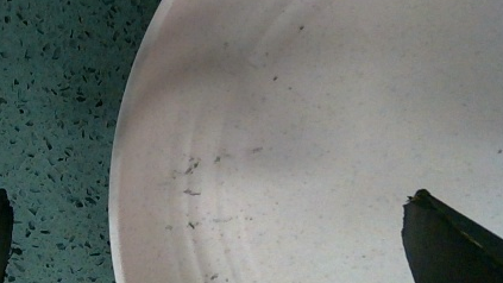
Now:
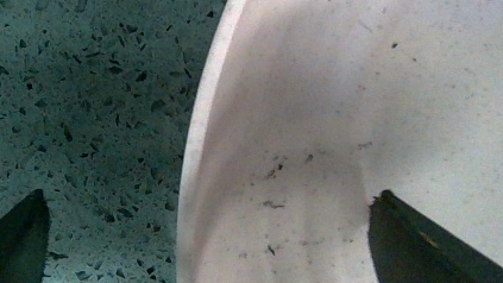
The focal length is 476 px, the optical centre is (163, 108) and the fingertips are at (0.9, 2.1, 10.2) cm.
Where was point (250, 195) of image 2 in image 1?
[173, 185]
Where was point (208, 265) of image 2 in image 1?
[141, 232]
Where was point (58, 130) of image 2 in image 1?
[42, 141]
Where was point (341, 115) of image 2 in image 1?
[239, 129]
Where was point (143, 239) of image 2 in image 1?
[103, 219]
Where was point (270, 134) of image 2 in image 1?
[187, 143]
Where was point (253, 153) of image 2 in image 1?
[175, 156]
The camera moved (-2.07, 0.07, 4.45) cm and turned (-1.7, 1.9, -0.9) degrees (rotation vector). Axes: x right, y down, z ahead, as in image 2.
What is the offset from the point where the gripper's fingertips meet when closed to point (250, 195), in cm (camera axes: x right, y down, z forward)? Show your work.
In image 1: (173, 185)
Lens distortion: small
Without the rotation = (173, 185) rotated by (1.7, -1.9, 0.9) degrees = (156, 171)
Shift in x = 156 − 250 = -94 px
Pixels from centre = 156 − 163 = -7 px
Depth = (focal length × move right − pixels from centre × move ahead) / shift = (476 × (-2.07) − (-7) × 4.45) / (-94) = (-985.32 − (-31.15)) / (-94) = -954.17 / (-94) = 10.2 cm
Right of the camera = (x − centre x) × depth / focal length = (250 − 163) × 10.2 / 476 = 1.9 cm
Down from the camera = (y − centre y) × depth / focal length = (195 − 108) × 10.2 / 476 = 1.9 cm
Offset = (right, down, depth) − fingertips = (1.9, 1.9, 10.2) − (0.9, 2.1, 10.2) = (1.0, -0.2, 0.0) cm
If I closed now, would that point be between the fingertips? yes
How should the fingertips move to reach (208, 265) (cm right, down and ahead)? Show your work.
In image 1: (141, 232)
Lens distortion: small
Without the rotation = (141, 232) rotated by (1.7, -1.9, 0.9) degrees = (124, 217)
Shift in x = 124 − 208 = -84 px
Pixels from centre = 124 − 163 = -39 px
Depth = (focal length × move right − pixels from centre × move ahead) / shift = (476 × (-2.07) − (-39) × 4.45) / (-84) = (-985.32 − (-173.55)) / (-84) = -811.77 / (-84) = 9.7 cm
Right of the camera = (x − centre x) × depth / focal length = (208 − 163) × 9.7 / 476 = 0.9 cm
Down from the camera = (y − centre y) × depth / focal length = (265 − 108) × 9.7 / 476 = 3.2 cm
Offset = (right, down, depth) − fingertips = (0.9, 3.2, 9.7) − (0.9, 2.1, 10.2) = (0.0, 1.1, -0.5) cm
If I closed now, would that point be between the fingertips? yes
